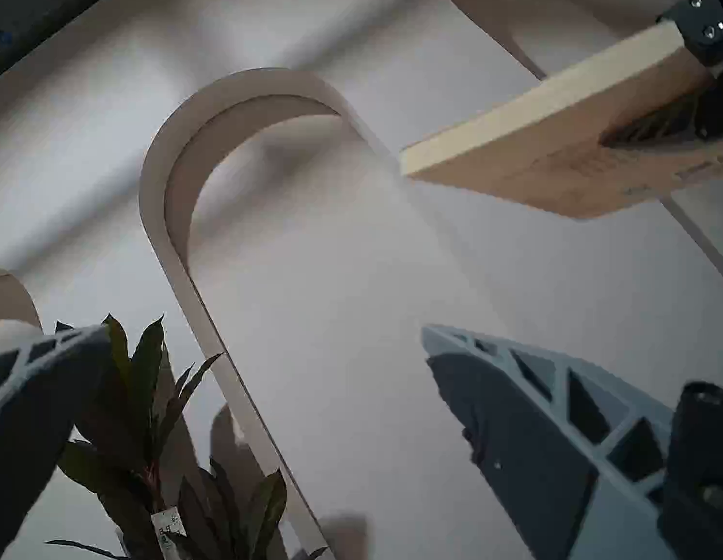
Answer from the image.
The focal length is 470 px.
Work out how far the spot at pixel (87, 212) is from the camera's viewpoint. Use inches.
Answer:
59.0 inches.
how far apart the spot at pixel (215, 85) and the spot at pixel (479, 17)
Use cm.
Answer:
102.4 centimeters.
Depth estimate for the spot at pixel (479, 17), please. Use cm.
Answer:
168.4 centimeters.
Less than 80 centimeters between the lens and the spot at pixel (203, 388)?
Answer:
No.
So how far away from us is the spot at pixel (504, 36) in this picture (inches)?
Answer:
65.3 inches.
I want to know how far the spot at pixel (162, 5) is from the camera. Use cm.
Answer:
165.5 centimeters.
